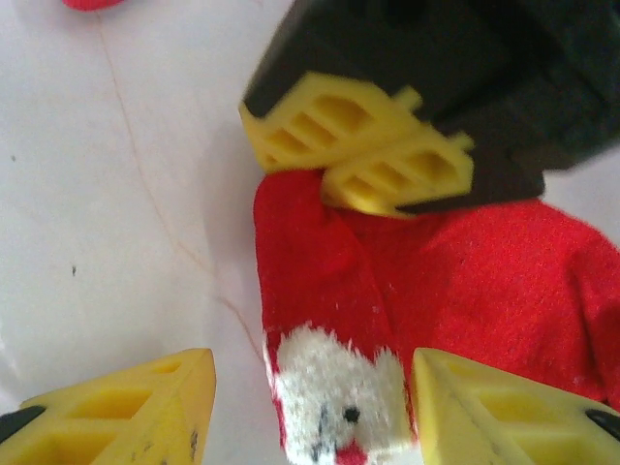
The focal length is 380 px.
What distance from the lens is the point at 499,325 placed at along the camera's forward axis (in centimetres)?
12.7

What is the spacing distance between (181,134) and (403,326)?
0.300 ft

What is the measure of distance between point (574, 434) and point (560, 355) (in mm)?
89

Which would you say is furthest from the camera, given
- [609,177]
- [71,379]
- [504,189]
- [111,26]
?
[609,177]

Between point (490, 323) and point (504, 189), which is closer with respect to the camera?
point (504, 189)

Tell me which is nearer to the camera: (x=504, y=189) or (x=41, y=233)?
(x=504, y=189)

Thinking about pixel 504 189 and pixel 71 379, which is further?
pixel 71 379

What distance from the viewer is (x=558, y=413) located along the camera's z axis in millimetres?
60

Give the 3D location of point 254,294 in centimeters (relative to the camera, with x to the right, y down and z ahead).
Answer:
(-1.6, 1.9, 11.5)

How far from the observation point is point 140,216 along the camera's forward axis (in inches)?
4.31

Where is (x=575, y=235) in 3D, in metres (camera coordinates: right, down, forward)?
(0.098, 0.001, 0.137)

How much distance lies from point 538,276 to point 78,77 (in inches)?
6.42

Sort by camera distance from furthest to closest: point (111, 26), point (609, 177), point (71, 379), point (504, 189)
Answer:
point (609, 177) > point (111, 26) > point (71, 379) > point (504, 189)

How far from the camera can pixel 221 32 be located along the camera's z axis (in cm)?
13.0

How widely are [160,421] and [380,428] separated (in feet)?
0.163

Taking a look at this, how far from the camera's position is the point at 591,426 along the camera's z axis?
0.188 ft

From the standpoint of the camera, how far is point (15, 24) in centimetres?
10.9

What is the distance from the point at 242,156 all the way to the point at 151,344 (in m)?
0.063

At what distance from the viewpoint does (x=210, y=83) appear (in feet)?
0.409

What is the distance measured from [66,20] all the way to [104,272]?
0.078m

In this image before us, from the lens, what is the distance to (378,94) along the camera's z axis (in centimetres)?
5.9

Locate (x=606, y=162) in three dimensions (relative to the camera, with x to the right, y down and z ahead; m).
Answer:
(0.146, -0.034, 0.184)

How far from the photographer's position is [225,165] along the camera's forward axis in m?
0.121
